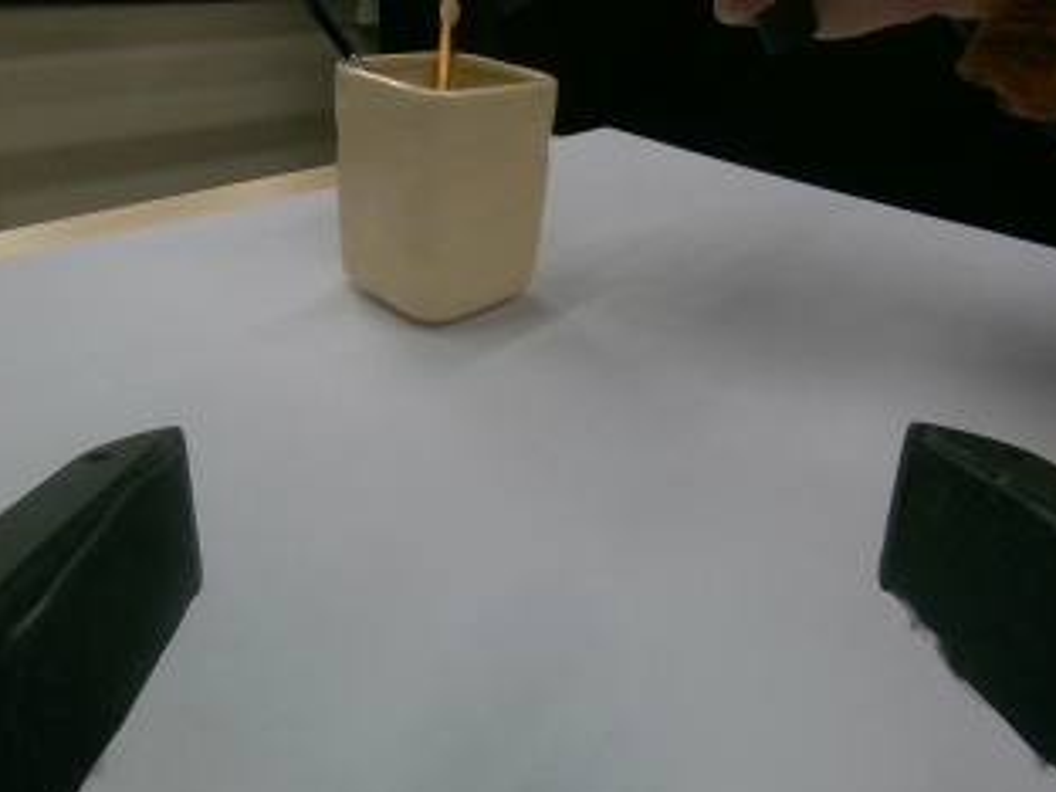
Q: I need the width of the cup. Report lengths in mm.
A: 97
